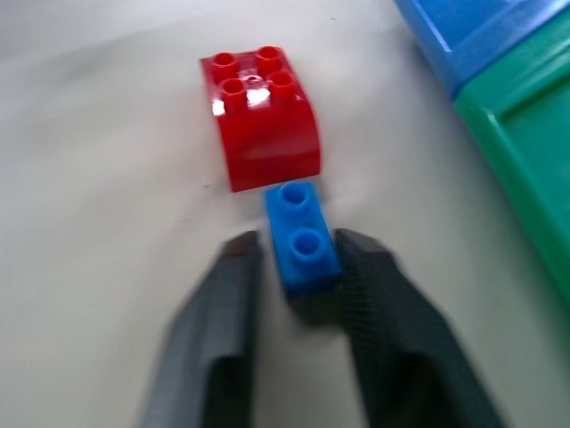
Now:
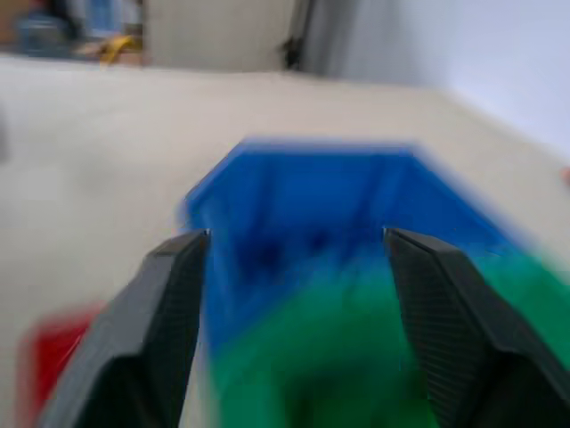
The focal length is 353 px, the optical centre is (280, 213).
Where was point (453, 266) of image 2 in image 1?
on the gripper
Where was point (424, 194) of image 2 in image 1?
out of view
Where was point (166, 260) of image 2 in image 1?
on the gripper
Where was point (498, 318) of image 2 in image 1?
on the gripper
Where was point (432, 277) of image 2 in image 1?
on the gripper
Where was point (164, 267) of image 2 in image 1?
on the gripper
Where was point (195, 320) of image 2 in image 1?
on the gripper
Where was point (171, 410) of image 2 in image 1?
on the gripper
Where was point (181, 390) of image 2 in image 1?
on the gripper
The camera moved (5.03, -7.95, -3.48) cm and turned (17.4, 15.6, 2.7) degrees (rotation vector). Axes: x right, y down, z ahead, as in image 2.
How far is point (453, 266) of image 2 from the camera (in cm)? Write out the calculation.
Match in image 1: it moves with the camera, so can't triangulate
Depth by eye ≈ 7.1 cm
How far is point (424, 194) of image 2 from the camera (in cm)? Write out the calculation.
Match in image 1: out of view, so can't triangulate
Depth by eye ≈ 26.3 cm
